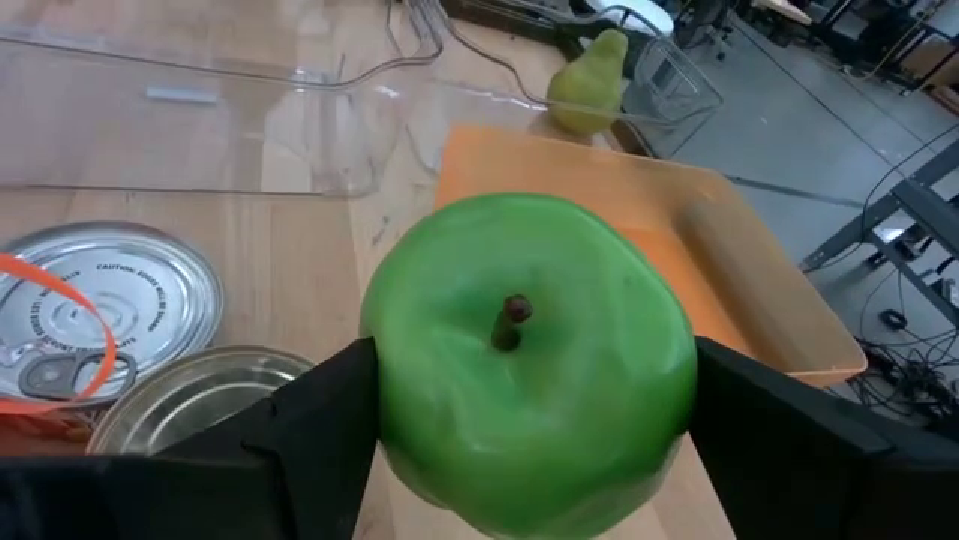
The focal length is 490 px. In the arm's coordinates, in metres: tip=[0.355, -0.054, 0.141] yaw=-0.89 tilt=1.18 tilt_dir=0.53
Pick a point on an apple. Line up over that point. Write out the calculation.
Apple: at (523, 360)
Spot straight below the gripper: (528, 355)
Gap right in the picture ≈ -0.008 m
Gap up in the picture ≈ -0.013 m
Picture right, in the arm's axes = (cos(yaw), sin(yaw)) = (cos(-0.89), sin(-0.89)) = (0.629, -0.777)
Picture up, in the arm's axes = (-sin(yaw), cos(yaw)) = (0.777, 0.629)
Move = gap right × picture right + gap up × picture up = -0.008 × (0.629, -0.777) + (-0.013) × (0.777, 0.629) = (-0.015, -0.002) m
New position = tip + move = (0.355, -0.054) + (-0.015, -0.002) = (0.340, -0.056) m
Distance to move = √((-0.015)² + (-0.002)²) = 0.015 m
Lined up already (within 0.02 m)? 0.015 < 0.02, so yes
